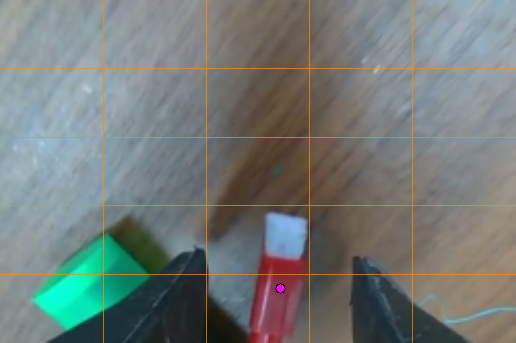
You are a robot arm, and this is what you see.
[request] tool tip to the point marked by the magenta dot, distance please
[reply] 1cm
